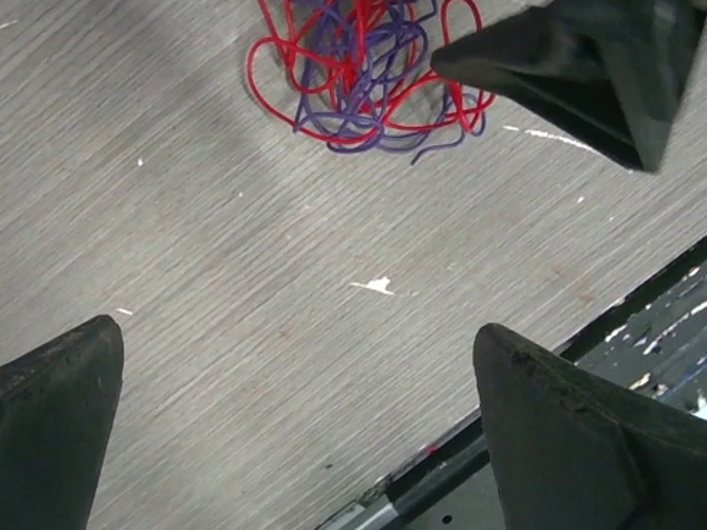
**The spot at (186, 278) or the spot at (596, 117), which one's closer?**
the spot at (596, 117)

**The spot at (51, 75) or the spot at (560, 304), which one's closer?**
the spot at (51, 75)

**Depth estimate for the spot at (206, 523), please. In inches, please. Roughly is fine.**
approx. 13in

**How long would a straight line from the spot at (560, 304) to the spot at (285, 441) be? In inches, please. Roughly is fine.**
approx. 7in

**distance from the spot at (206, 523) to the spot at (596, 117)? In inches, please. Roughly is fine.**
approx. 11in

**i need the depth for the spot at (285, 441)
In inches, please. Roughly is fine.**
approx. 13in

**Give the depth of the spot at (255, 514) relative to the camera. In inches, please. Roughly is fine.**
approx. 13in

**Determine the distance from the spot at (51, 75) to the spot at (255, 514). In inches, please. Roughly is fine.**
approx. 10in

